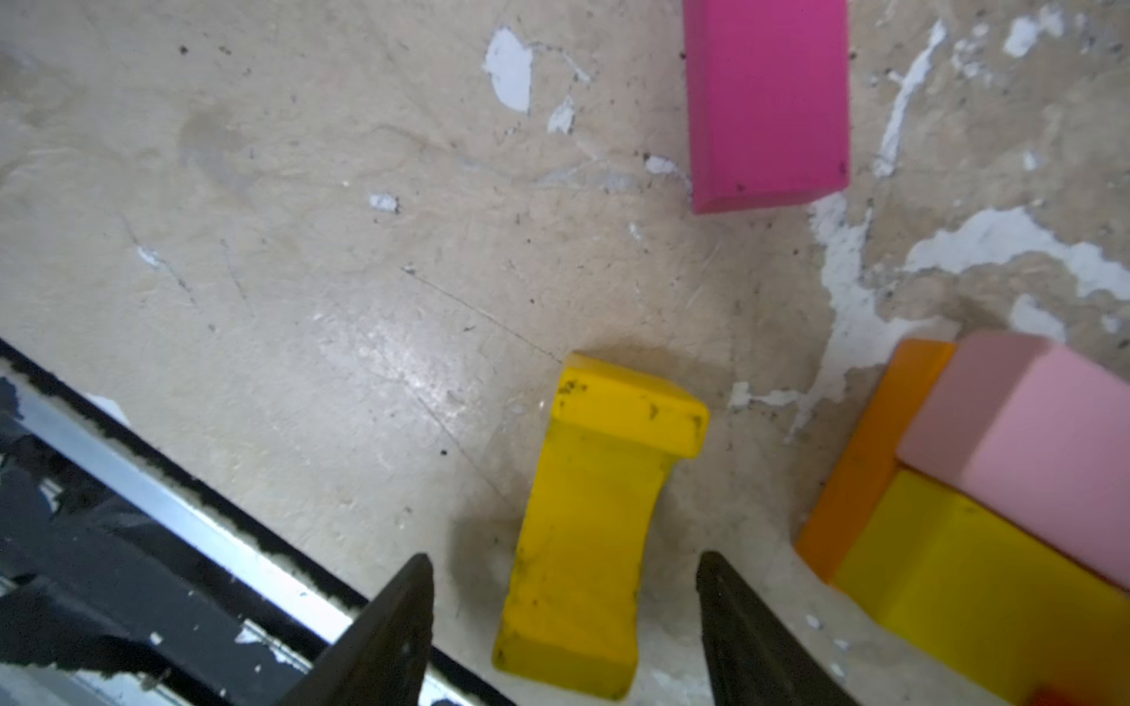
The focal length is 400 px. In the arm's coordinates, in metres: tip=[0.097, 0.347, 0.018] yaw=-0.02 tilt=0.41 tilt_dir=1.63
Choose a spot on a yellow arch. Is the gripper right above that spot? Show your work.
Yellow arch: pixel (602, 519)
Going straight down, the gripper lands at: (559, 578)
Gap right in the image ≈ 0.010 m
Gap up in the image ≈ 0.017 m
Image right, in the arm's axes = (cos(yaw), sin(yaw)) = (cos(-0.02), sin(-0.02)) = (1.000, -0.020)
Image up, in the arm's axes = (-sin(yaw), cos(yaw)) = (0.020, 1.000)
Move = gap right · image right + gap up · image up = 0.010 · (1.000, -0.020) + 0.017 · (0.020, 1.000) = (0.010, 0.017) m
Target = tip + move = (0.097, 0.347) + (0.010, 0.017) = (0.107, 0.364) m
Length of the move = √(0.010² + 0.017²) = 0.01972 m
Lined up (within 0.02 m)? 0.01972 < 0.02, so yes
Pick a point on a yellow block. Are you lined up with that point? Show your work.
Yellow block: pixel (978, 581)
Going straight down, the gripper lands at: (559, 578)
Gap right in the image ≈ 0.077 m
Gap up in the image ≈ 0.012 m
Image right, in the arm's axes = (cos(yaw), sin(yaw)) = (cos(-0.02), sin(-0.02)) = (1.000, -0.020)
Image up, in the arm's axes = (-sin(yaw), cos(yaw)) = (0.020, 1.000)
Move = gap right · image right + gap up · image up = 0.077 · (1.000, -0.020) + 0.012 · (0.020, 1.000) = (0.077, 0.010) m
Target = tip + move = (0.097, 0.347) + (0.077, 0.010) = (0.174, 0.357) m
Length of the move = √(0.077² + 0.010²) = 0.078 m
Lined up (within 0.02 m)? 0.078 ≥ 0.02, so no
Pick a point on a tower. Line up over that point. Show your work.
Tower: pixel (978, 489)
Going straight down, the gripper lands at: (559, 578)
Gap right in the image ≈ 0.076 m
Gap up in the image ≈ 0.028 m
Image right, in the arm's axes = (cos(yaw), sin(yaw)) = (cos(-0.02), sin(-0.02)) = (1.000, -0.020)
Image up, in the arm's axes = (-sin(yaw), cos(yaw)) = (0.020, 1.000)
Move = gap right · image right + gap up · image up = 0.076 · (1.000, -0.020) + 0.028 · (0.020, 1.000) = (0.077, 0.026) m
Target = tip + move = (0.097, 0.347) + (0.077, 0.026) = (0.174, 0.373) m
Length of the move = √(0.077² + 0.026²) = 0.081 m
Lined up to begin with (within 0.02 m)? 0.081 ≥ 0.02, so no
